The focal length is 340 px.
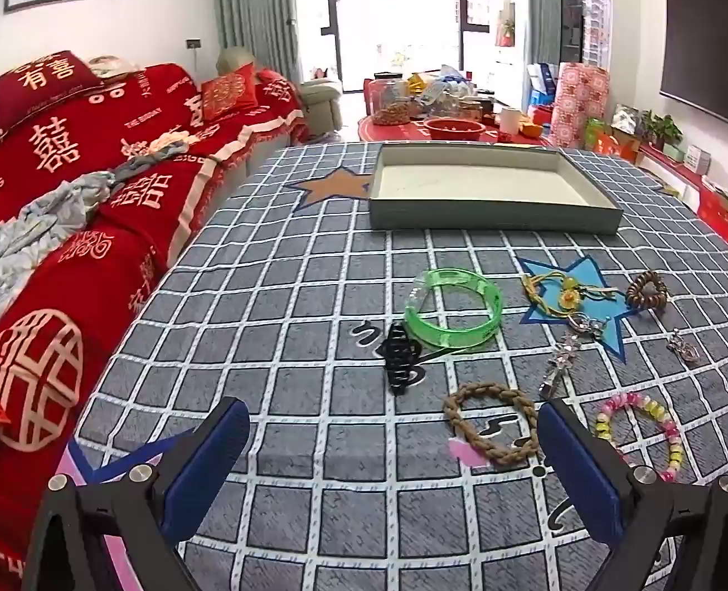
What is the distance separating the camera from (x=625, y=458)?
143 millimetres

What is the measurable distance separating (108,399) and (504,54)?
16.037ft

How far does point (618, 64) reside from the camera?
5.454 feet

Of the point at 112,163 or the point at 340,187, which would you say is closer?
the point at 340,187

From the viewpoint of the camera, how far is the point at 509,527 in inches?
5.13

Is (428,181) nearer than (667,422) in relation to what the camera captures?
No

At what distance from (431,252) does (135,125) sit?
1811 millimetres

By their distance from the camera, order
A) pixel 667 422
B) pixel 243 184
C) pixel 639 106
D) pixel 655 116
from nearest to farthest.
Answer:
pixel 667 422 < pixel 243 184 < pixel 655 116 < pixel 639 106

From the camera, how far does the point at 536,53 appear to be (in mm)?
2464

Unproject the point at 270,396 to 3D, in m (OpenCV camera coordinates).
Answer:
(-0.062, 0.065, 0.211)

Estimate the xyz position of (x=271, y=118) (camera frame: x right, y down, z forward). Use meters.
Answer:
(-0.560, -1.034, 1.779)

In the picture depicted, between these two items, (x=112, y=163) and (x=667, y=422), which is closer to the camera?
(x=667, y=422)

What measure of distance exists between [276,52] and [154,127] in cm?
194.9

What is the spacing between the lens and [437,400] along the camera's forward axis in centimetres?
19.6

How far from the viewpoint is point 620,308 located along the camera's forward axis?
0.770 feet

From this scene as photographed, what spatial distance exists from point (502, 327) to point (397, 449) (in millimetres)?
120

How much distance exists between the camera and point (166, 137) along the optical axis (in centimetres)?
125.0

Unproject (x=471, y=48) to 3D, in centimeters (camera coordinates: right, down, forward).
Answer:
(139.6, -340.8, 366.4)

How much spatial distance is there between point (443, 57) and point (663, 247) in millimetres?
4785

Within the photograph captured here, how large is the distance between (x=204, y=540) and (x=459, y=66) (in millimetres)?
5106

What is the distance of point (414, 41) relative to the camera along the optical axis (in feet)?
12.042

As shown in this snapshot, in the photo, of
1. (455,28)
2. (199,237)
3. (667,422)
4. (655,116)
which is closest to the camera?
(667,422)

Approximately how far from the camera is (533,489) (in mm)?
144
